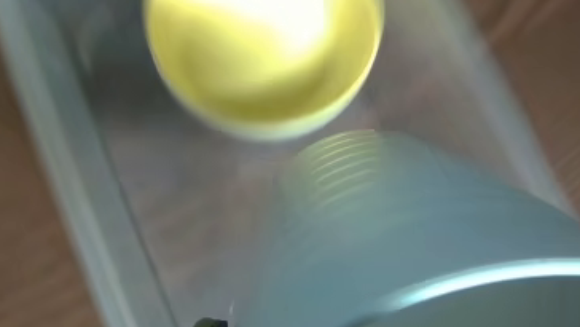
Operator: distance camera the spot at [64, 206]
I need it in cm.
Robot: 29.6cm
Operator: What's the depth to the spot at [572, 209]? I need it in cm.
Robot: 35.3cm
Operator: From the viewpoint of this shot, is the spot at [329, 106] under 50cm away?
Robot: yes
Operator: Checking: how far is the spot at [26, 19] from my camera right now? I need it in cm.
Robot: 31.5cm
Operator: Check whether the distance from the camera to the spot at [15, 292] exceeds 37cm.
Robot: no
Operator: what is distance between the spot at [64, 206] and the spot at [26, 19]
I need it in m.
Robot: 0.125m
